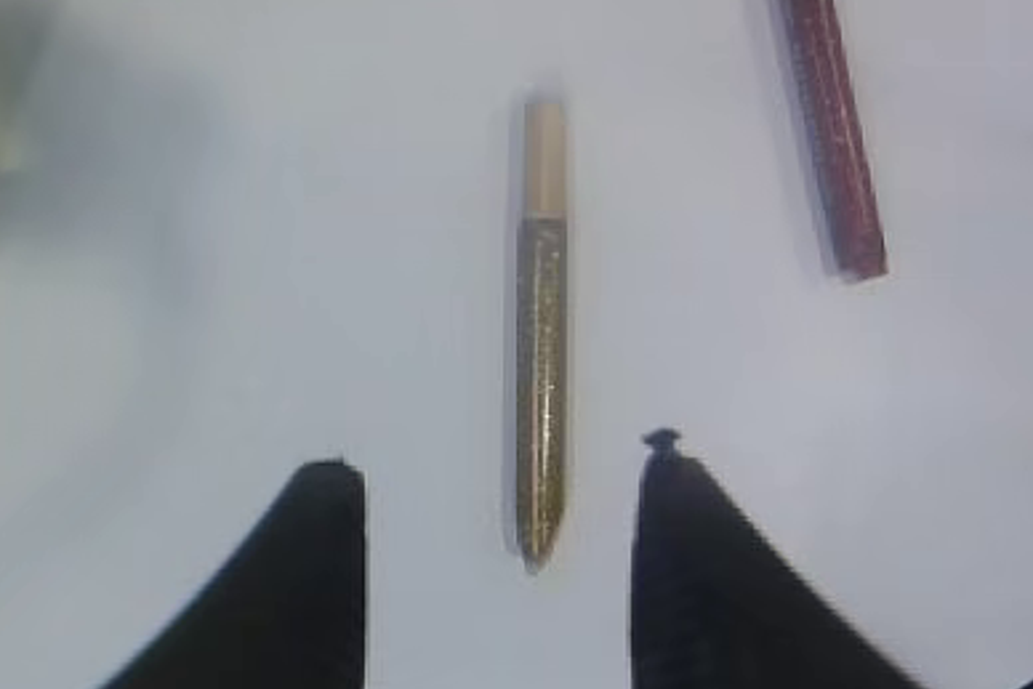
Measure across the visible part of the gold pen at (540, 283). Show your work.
Real size ≈ 12.7 cm
Endpoints: (540, 102), (540, 567)
Size in the image = 567 - 102 = 465 px
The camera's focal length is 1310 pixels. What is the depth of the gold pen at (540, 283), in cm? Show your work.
Depth = focal length · real size / size in the image = 1310 · 12.7 / 465 = 35.8 cm
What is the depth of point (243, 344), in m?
0.367
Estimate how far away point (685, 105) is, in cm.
37.0
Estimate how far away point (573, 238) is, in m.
0.370
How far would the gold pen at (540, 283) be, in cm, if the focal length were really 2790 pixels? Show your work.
Depth = focal length · real size / size in the image = 2790 · 12.7 / 465 = 76.2 cm
